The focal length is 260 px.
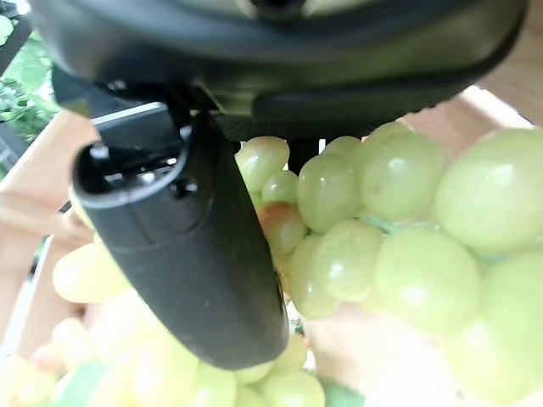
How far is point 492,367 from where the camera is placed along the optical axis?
0.061 m

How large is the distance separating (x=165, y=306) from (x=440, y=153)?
0.085 meters

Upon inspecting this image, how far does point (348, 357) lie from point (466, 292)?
0.320 feet

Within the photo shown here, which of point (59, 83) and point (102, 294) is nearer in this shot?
point (59, 83)

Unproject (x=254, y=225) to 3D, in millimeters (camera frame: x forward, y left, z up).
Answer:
(67, 4, -4)

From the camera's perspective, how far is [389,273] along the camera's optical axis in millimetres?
73

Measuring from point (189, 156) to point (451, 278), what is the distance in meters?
0.070

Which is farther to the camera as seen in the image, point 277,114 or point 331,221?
point 331,221

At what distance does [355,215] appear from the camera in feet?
0.267

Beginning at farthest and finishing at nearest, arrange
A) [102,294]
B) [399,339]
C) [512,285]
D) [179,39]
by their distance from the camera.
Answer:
[399,339], [102,294], [512,285], [179,39]

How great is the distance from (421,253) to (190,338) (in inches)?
2.62

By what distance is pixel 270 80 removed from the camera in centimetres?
4.9

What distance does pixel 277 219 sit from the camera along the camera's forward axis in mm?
86

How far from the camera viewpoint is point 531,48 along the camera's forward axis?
3.61 inches

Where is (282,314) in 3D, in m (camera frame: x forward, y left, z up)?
(0.082, -0.004, -0.033)

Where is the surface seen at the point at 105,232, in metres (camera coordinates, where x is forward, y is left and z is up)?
(0.052, 0.033, -0.005)

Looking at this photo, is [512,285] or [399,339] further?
[399,339]

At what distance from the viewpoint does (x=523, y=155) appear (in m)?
0.062

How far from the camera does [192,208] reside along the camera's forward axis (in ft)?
0.165

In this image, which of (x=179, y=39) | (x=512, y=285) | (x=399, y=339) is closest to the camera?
(x=179, y=39)

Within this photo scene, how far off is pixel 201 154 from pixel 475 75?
0.187 ft

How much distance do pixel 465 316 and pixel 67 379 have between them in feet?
0.475

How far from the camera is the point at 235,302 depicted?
2.51 inches
